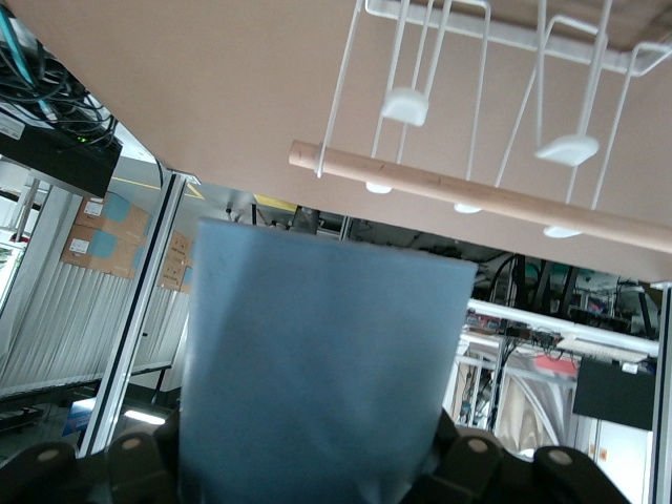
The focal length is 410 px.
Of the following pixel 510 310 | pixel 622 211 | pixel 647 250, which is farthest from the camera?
pixel 510 310

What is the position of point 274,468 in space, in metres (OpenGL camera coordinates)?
(-0.016, -0.051, -0.097)

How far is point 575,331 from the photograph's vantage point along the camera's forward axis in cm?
202.2

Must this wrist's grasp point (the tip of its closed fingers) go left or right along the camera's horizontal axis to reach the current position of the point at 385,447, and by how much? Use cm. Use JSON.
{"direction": "right", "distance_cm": 2.2}

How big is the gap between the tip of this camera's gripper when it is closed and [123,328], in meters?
0.838

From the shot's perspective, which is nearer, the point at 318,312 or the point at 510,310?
the point at 318,312

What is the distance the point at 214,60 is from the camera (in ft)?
1.502

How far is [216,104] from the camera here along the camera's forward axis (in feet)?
1.826

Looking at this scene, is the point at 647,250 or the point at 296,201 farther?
the point at 296,201

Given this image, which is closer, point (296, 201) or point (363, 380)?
point (363, 380)

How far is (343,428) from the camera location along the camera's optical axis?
0.316ft

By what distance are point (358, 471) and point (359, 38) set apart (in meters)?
0.372

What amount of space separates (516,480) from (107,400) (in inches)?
36.99

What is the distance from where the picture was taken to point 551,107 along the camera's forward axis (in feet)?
1.327

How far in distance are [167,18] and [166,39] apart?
3.7 cm

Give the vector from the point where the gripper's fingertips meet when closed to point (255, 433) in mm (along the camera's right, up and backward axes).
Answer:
(-9, 20, 68)

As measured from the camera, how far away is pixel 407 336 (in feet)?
0.311

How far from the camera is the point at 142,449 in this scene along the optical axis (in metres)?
0.105

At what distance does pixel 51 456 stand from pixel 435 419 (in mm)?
96

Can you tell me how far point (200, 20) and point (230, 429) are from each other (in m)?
0.421

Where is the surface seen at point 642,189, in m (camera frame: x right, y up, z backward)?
(0.389, 0.086, -0.518)

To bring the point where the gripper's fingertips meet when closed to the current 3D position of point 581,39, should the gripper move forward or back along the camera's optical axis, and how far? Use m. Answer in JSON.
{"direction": "forward", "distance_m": 0.152}

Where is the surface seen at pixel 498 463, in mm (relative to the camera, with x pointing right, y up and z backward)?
(41, -53, -103)

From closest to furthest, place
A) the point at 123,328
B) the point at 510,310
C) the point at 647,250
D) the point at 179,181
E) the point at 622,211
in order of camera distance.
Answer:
the point at 622,211 → the point at 647,250 → the point at 123,328 → the point at 179,181 → the point at 510,310

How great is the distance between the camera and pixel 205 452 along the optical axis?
0.323 feet

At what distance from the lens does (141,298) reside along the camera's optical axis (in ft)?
2.898

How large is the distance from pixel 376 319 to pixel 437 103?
406mm
